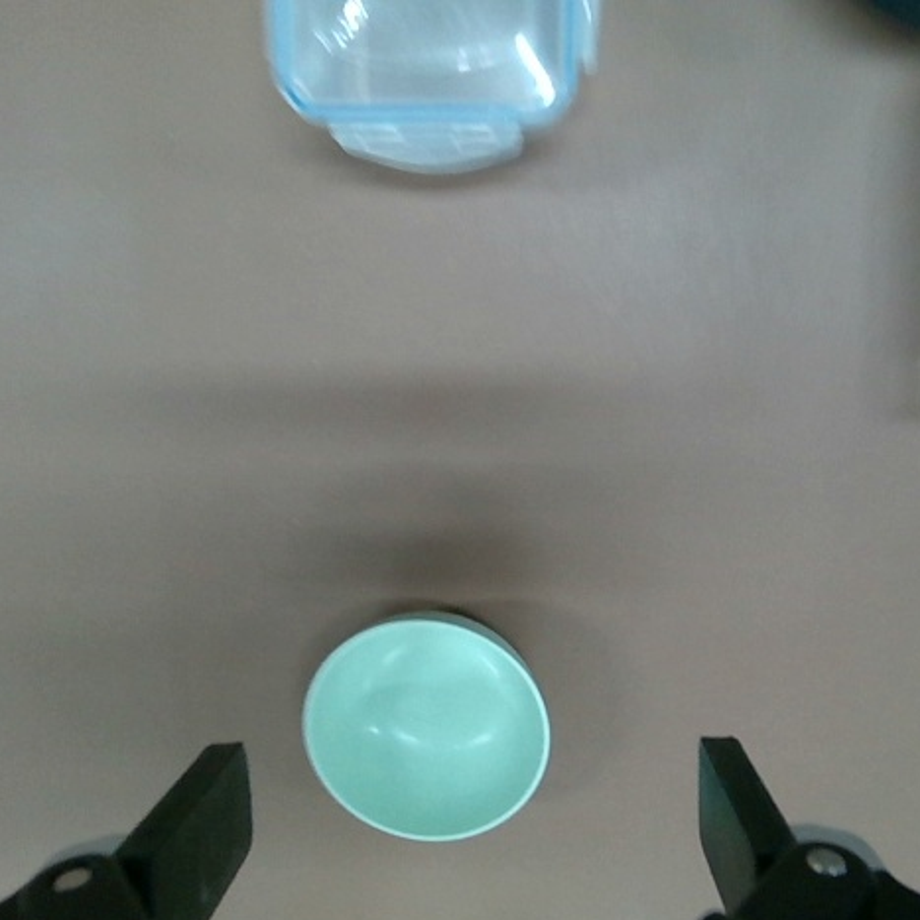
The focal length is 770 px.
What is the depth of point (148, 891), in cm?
11.2
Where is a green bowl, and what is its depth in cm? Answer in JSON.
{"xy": [426, 727], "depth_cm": 45.3}
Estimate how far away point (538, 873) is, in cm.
48.4
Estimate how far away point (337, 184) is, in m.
0.396
